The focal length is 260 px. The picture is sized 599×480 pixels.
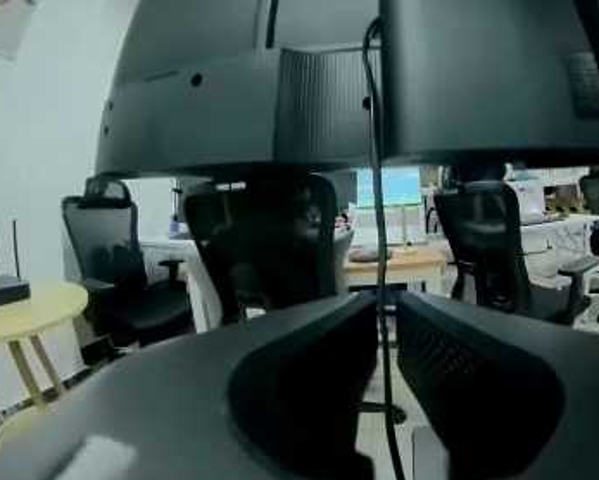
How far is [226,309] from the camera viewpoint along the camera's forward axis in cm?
85.0

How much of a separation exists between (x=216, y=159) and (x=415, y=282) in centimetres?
82.5

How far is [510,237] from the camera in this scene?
605mm

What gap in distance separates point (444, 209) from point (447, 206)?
0.080 feet

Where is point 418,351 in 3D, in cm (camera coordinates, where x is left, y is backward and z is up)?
(-4.2, -9.3, -4.5)

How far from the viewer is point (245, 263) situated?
745 mm

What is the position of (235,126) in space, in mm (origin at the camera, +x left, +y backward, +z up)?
(54, -200, 86)

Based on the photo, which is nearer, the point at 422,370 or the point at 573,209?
the point at 422,370

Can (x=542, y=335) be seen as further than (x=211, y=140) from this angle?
No

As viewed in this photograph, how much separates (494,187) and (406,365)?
31.10 inches

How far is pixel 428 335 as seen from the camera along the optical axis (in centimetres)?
8.4

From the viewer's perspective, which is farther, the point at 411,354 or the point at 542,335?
the point at 411,354

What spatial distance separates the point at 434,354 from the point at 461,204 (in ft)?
2.970

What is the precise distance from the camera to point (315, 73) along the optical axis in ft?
0.571

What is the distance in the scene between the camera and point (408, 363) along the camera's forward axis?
104 millimetres

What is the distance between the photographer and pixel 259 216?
67.4 cm

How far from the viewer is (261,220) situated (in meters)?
0.675

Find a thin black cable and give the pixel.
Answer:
(377, 175)
